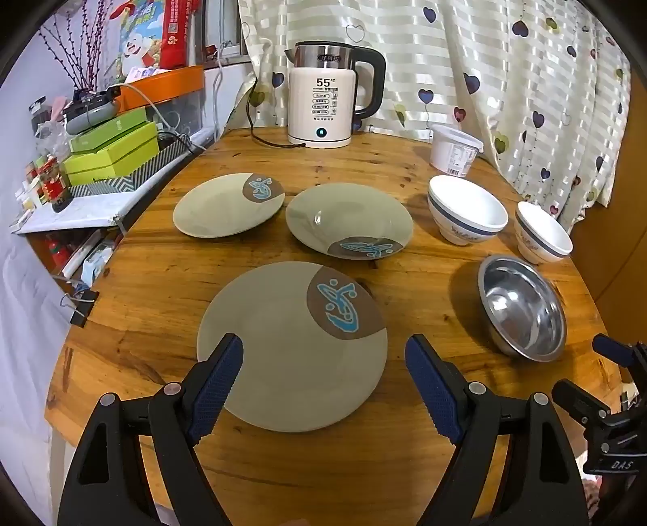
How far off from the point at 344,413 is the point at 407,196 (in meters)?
0.326

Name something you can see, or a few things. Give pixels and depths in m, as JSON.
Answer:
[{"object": "kettle", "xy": [324, 105], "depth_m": 0.413}]

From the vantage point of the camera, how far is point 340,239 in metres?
0.266

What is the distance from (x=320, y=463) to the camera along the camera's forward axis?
13.2cm

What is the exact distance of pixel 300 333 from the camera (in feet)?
0.649

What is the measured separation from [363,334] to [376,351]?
0.018 meters

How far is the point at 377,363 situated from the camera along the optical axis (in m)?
0.174

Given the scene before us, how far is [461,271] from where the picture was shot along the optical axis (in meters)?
0.259

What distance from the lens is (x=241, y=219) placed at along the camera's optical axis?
29.0 cm

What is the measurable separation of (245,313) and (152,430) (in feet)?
0.520

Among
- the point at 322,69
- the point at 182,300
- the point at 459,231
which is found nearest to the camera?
the point at 182,300

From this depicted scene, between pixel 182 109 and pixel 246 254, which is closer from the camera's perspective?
pixel 246 254

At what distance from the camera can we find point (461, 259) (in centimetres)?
27.3

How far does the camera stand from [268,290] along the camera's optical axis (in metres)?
0.219

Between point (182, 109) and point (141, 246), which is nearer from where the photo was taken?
point (141, 246)

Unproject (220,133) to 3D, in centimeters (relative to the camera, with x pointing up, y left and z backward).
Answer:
(43.1, 31.8, -64.8)

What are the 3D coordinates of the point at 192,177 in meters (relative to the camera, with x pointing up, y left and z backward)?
(0.169, 0.234, -0.383)

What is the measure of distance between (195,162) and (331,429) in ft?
1.689
